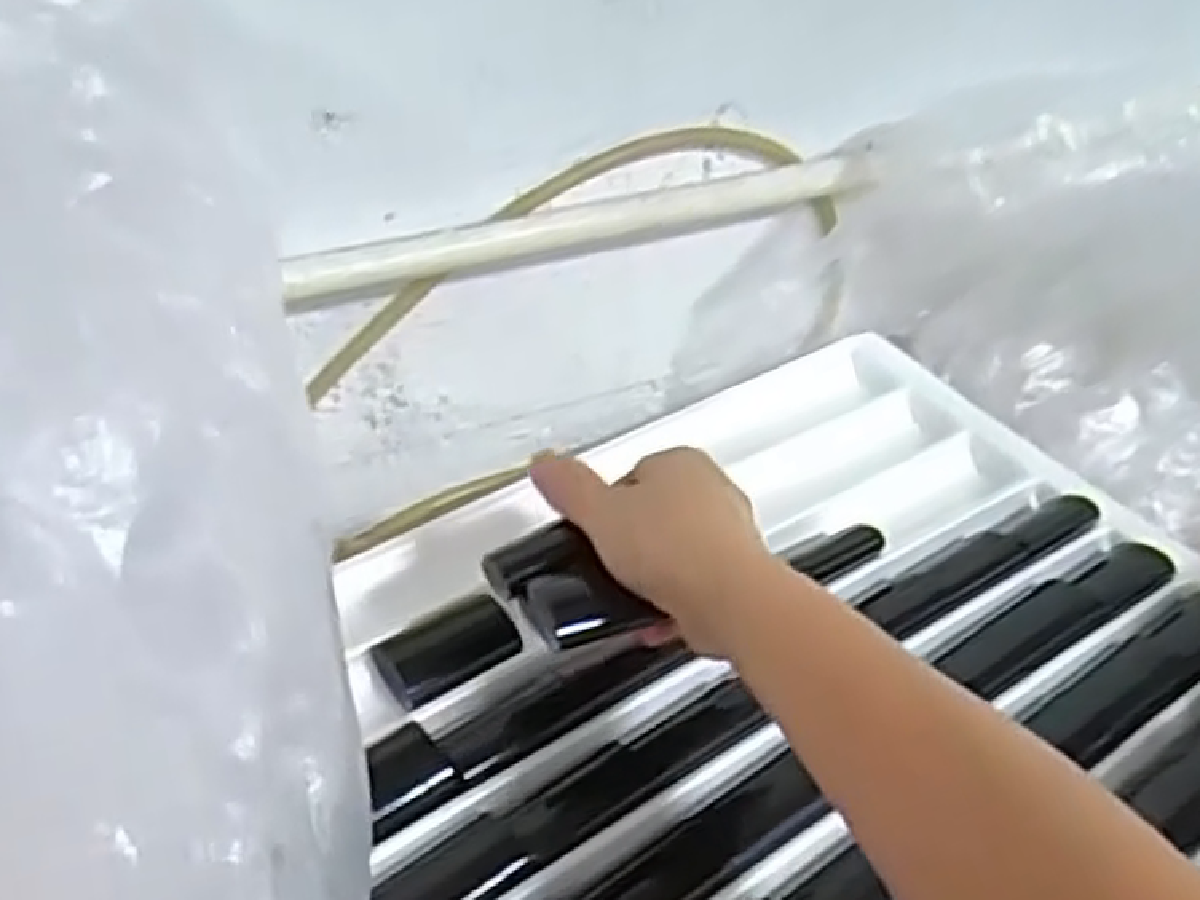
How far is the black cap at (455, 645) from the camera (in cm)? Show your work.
Endpoints: (384, 683), (509, 616)
Physical span: about 6.0 cm
Apparent span = sqrt((509 - 384)^2 + (683 - 616)^2) = 142 px
Focal length: about 1210 px
Depth = focal length * physical span / apparent span = 1210 * 6.0 / 142 = 51.1 cm
